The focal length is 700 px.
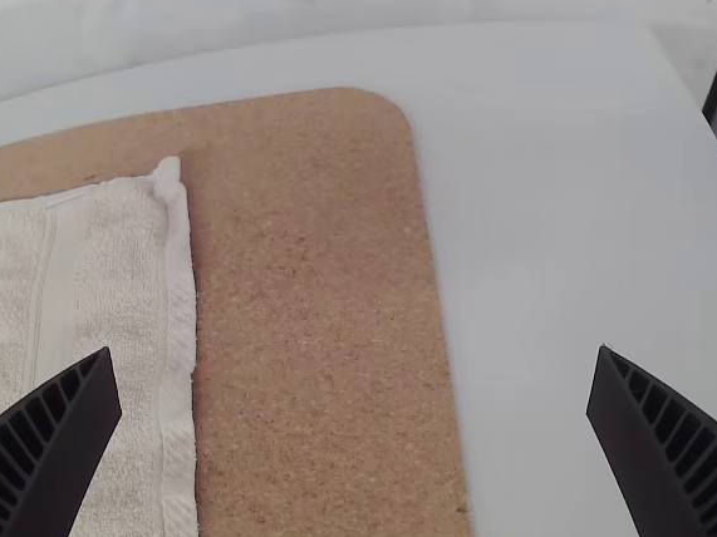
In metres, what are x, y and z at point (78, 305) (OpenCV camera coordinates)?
(-0.136, 0.017, 0.311)

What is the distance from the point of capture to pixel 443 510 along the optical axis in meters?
0.25

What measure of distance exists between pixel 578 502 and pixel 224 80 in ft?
0.99

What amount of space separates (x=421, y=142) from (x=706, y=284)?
0.17 metres

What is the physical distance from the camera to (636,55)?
39.3 cm

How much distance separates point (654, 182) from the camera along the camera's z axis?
1.094 feet

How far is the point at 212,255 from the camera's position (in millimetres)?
321

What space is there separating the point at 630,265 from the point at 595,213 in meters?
0.03

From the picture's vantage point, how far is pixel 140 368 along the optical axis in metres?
0.29

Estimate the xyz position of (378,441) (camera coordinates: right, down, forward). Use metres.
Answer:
(0.008, 0.068, 0.267)

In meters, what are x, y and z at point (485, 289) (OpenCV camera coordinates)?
(0.056, 0.009, 0.305)

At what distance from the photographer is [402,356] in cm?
28.7

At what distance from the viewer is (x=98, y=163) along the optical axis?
0.36m

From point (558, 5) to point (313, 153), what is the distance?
1.601 ft

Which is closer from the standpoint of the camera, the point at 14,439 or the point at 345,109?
the point at 14,439

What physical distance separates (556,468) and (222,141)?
9.35 inches

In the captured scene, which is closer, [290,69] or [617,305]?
[617,305]

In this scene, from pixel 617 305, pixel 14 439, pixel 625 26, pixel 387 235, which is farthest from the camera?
pixel 625 26

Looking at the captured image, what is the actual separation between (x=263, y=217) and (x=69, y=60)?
1.764ft

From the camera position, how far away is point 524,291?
0.30 m

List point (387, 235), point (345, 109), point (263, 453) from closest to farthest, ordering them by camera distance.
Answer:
point (263, 453) → point (387, 235) → point (345, 109)

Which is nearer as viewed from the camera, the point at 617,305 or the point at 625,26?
the point at 617,305

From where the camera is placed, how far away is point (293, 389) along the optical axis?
0.28 m
